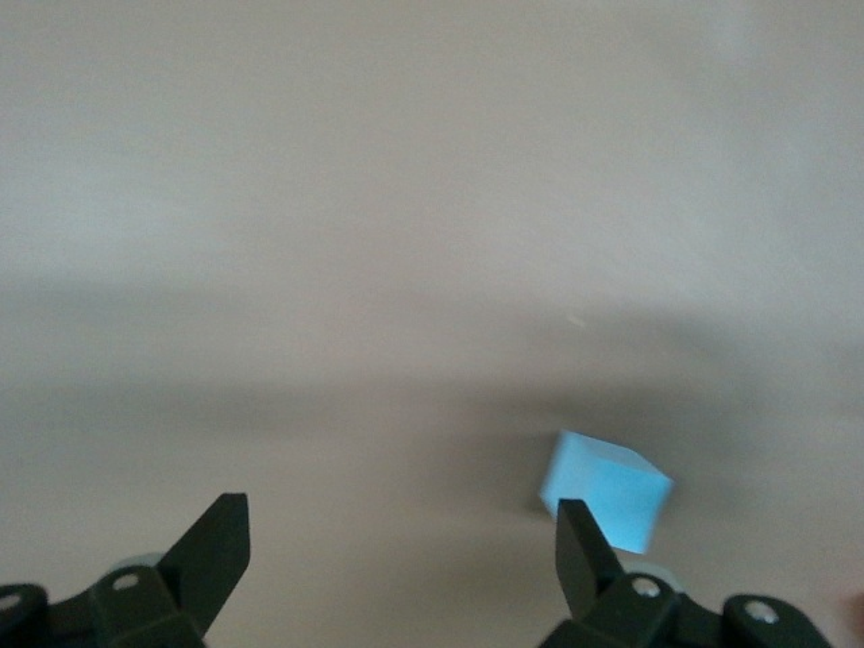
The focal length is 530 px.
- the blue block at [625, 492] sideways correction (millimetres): right by 135
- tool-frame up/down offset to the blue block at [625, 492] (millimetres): down by 60
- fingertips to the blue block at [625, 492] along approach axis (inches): 6.9
